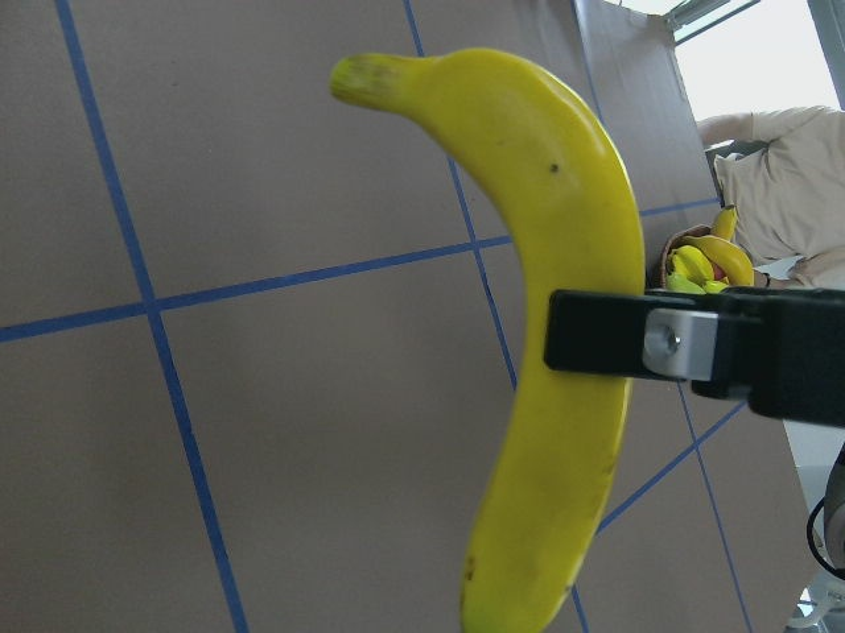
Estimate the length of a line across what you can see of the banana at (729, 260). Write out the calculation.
True span: about 11.9 cm
Endpoints: (700, 237), (753, 280)
Span in pixels = sqrt((753 - 700)^2 + (280 - 237)^2) = 68 px
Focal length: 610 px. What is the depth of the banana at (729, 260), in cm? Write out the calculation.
Distance from the camera = focal length * true span / span in pixels = 610 * 11.9 / 68 = 106.8 cm
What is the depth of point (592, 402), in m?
0.171
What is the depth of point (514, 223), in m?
0.181
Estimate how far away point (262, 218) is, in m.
0.560
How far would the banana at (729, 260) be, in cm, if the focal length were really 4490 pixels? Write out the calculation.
Distance from the camera = focal length * true span / span in pixels = 4490 * 11.9 / 68 = 785.8 cm
